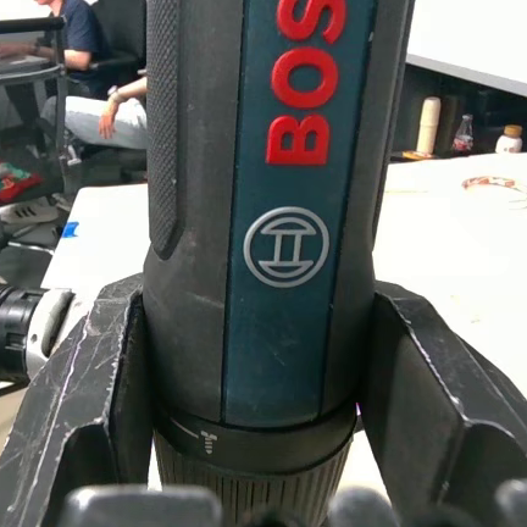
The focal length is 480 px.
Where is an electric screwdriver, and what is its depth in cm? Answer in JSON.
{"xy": [277, 42], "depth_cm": 5.8}
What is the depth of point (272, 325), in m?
0.07
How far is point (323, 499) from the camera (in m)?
0.09
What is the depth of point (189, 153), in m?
0.06
